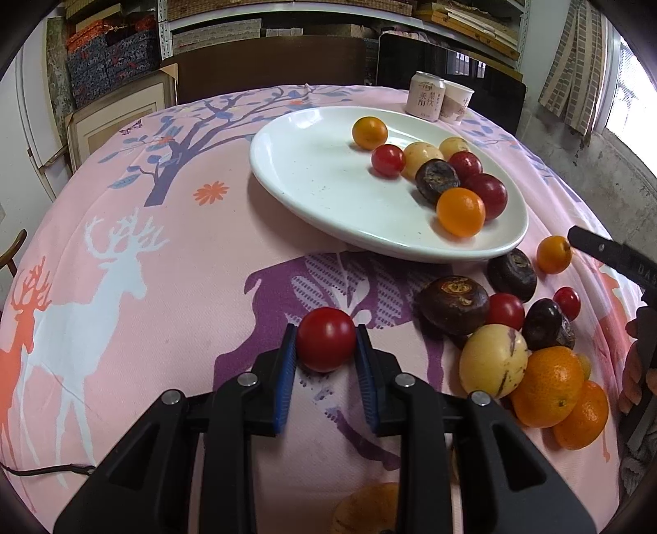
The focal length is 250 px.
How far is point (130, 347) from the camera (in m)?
0.113
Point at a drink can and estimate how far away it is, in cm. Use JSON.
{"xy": [425, 97], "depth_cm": 34.3}
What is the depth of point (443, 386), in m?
0.115
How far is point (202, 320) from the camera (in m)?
0.131
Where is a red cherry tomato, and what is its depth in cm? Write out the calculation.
Position in the image: (327, 338)
Opposite edges: (297, 336), (355, 343)
Apparent size = √((355 - 297)² + (343 - 336)²) = 58 px
Real size ≈ 2.6 cm
Depth = focal length · real size / apparent size = 250 · 2.6 / 58 = 11.2 cm
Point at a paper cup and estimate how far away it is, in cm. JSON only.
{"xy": [457, 102], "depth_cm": 35.1}
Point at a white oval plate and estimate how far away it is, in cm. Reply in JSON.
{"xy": [312, 177], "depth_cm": 20.6}
